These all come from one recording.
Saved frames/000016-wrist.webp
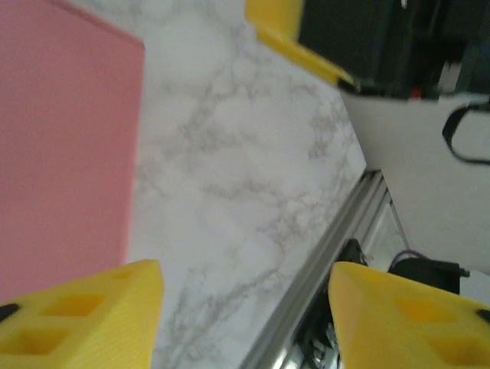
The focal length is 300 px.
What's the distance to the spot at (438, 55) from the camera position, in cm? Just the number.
12.5
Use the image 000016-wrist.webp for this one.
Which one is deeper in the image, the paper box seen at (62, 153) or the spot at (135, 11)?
spot at (135, 11)
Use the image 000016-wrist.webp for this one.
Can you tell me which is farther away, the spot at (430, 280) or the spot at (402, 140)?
spot at (402, 140)
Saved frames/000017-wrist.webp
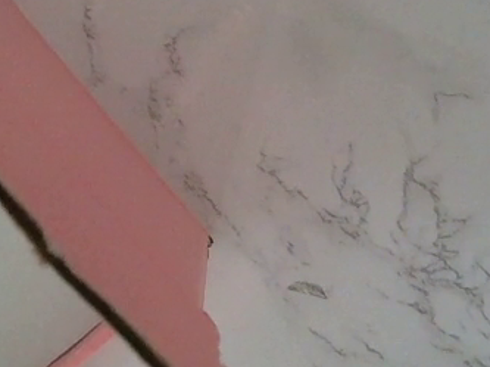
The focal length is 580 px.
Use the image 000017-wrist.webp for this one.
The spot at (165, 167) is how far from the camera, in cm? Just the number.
22.0
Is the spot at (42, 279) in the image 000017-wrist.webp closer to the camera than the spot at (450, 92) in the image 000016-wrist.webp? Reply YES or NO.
NO
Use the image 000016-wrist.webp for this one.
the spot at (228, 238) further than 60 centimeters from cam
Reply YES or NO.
NO
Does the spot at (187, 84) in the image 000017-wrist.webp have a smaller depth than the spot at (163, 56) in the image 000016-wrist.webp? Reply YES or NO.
YES
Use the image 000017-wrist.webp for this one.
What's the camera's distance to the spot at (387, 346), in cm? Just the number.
22.2
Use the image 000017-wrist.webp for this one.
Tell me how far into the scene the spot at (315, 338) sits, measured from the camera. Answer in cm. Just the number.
22.1
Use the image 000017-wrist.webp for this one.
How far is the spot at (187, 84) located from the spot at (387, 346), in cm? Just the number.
12.4
